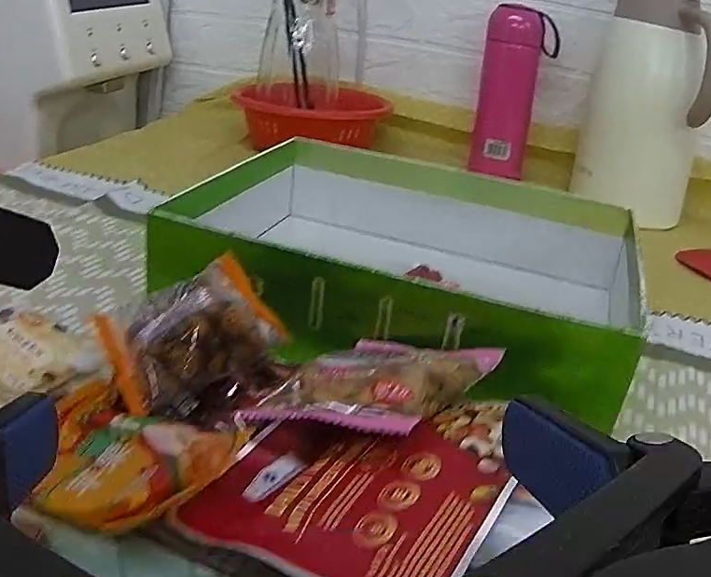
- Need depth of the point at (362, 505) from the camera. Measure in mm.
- Roughly 246 mm.
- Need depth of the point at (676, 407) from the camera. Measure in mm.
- Roughly 384 mm.
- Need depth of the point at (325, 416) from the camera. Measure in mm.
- Roughly 265 mm.
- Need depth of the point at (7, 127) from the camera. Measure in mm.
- Roughly 796 mm.
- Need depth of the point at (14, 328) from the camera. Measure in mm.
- Roughly 352 mm.
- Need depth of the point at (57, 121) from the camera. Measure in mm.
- Roughly 813 mm.
